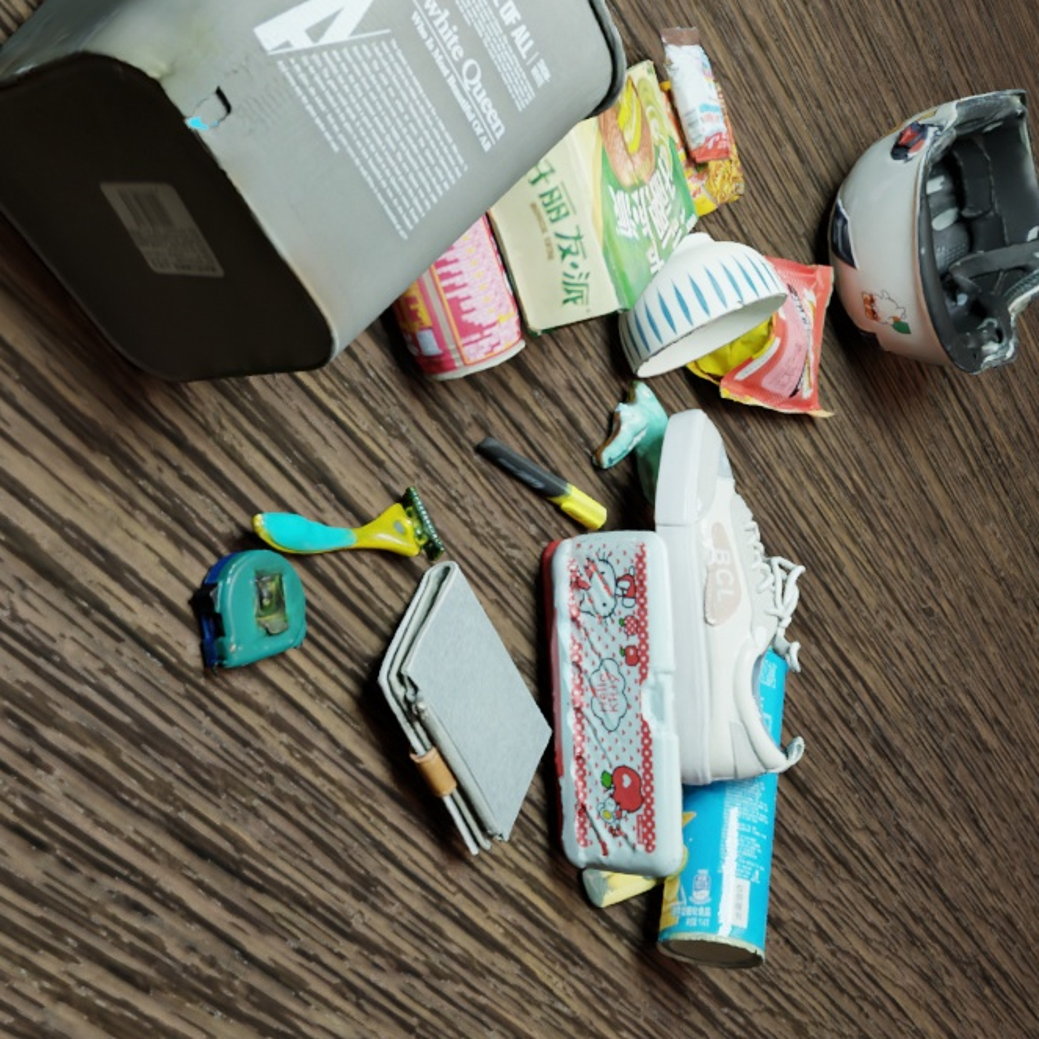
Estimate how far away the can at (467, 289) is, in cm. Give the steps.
Opposite edges: (458, 238), (500, 364)
True size ≈ 7.3 cm
Size in the image = √((500 - 458)² + (364 - 238)²) = 133 px
Focal length ≈ 1440 px
Distance from the camera = focal length · true size / size in the image = 1440 · 7.3 / 133 = 79.0 cm
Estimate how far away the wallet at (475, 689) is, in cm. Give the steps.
Opposite edges: (440, 561), (477, 852)
True size ≈ 16.2 cm
Size in the image = √((477 - 440)² + (852 - 561)²) = 293 px
Distance from the camera = focal length · true size / size in the image = 1440 · 16.2 / 293 = 79.6 cm
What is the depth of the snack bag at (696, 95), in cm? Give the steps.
Opposite edges: (679, 27), (712, 161)
True size ≈ 9.7 cm
Size in the image = √((712 - 679)² + (161 - 27)²) = 138 px
Distance from the camera = focal length · true size / size in the image = 1440 · 9.7 / 138 = 101.2 cm
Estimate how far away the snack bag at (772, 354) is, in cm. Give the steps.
Opposite edges: (766, 256), (766, 408)
True size ≈ 11.9 cm
Size in the image = 408 - 256 = 152 px
Distance from the camera = focal length · true size / size in the image = 1440 · 11.9 / 152 = 112.7 cm
